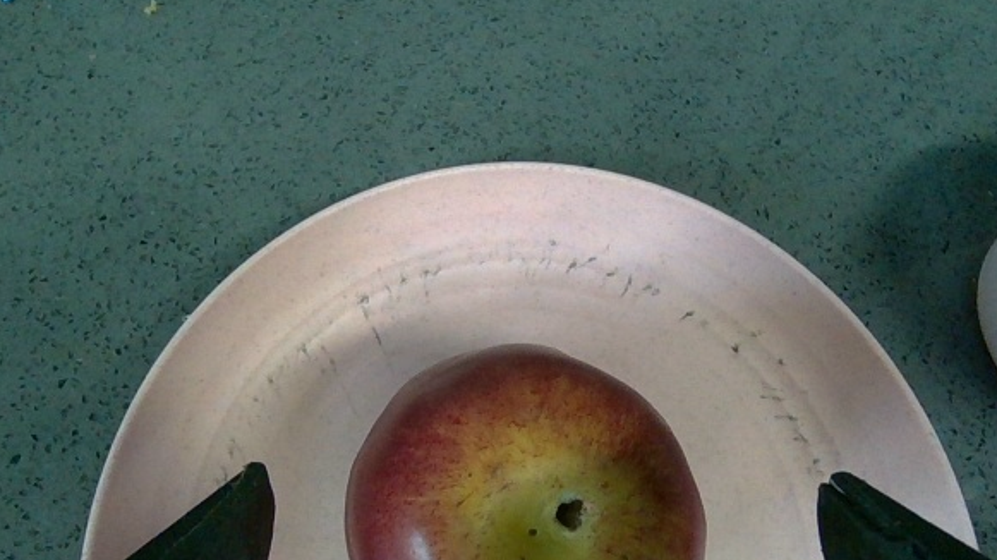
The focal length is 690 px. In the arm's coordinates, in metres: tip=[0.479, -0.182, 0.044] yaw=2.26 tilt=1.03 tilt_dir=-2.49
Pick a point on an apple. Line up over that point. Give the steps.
Apple: at (527, 519)
Going straight down, the gripper lands at: (518, 534)
Error right in the picture ≈ 0.002 m
Error up in the picture ≈ 0.002 m
Picture right, in the arm's axes = (cos(yaw), sin(yaw)) = (cos(2.26), sin(2.26)) = (-0.636, 0.772)
Picture up, in the arm's axes = (-sin(yaw), cos(yaw)) = (-0.772, -0.636)
Move = error right × picture right + error up × picture up = 0.002 × (-0.636, 0.772) + 0.002 × (-0.772, -0.636) = (-0.003, 0.000) m
Target = tip + move = (0.479, -0.182) + (-0.003, 0.000) = (0.476, -0.182) m
Length of the move = √((-0.003)² + 0.000²) = 0.003 m
Lined up before moving (within 0.02 m)? 0.003 < 0.02, so yes
